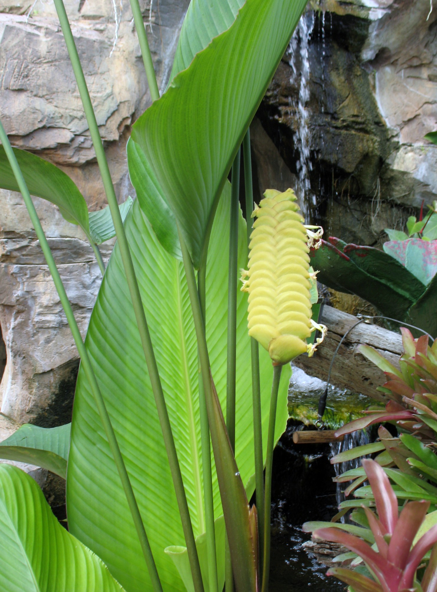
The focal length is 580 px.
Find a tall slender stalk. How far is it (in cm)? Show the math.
Pixel: (253, 360)
Opposite edges: (246, 132), (260, 576)
Apparent size = √((260 − 246)² + (576 − 132)²) = 444 px
True size ≈ 57.5 cm
Depth = focal length × true size ÷ apparent size = 580 × 57.5 ÷ 444 = 75.1 cm
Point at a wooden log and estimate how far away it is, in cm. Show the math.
Pixel: (350, 354)
Opposite edges: (299, 355), (398, 364)
Apparent size = √((398 − 299)² + (364 − 355)²) = 99 px
True size ≈ 24.4 cm
Depth = focal length × true size ÷ apparent size = 580 × 24.4 ÷ 99 = 142.9 cm
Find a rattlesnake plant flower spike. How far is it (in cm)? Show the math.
Pixel: (280, 277)
Opposite edges: (277, 191), (282, 363)
Apparent size = √((282 − 277)² + (363 − 191)²) = 172 px
True size ≈ 19.0 cm
Depth = focal length × true size ÷ apparent size = 580 × 19.0 ÷ 172 = 64.1 cm
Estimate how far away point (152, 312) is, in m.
0.91
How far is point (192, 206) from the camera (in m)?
0.66
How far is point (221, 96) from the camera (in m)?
0.60
